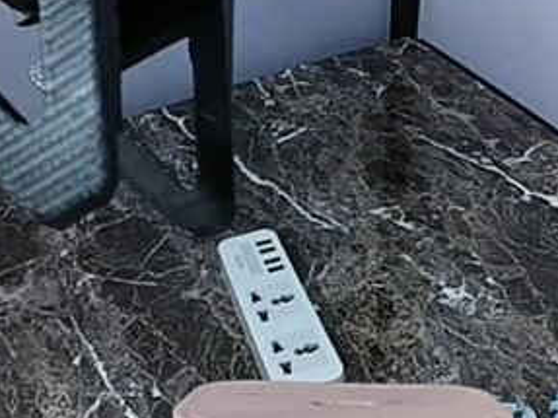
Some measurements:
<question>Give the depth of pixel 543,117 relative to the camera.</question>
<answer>72.5 cm</answer>
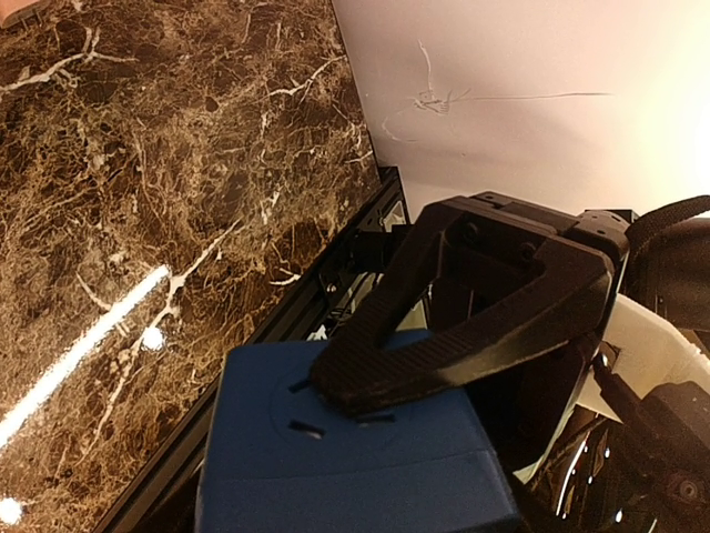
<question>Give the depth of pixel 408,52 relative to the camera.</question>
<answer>54.9 cm</answer>
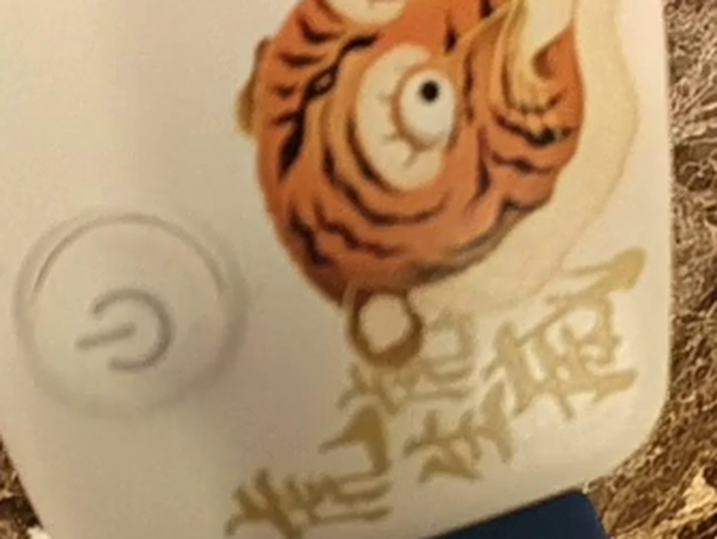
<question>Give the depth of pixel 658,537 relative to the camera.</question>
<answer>19.5 cm</answer>
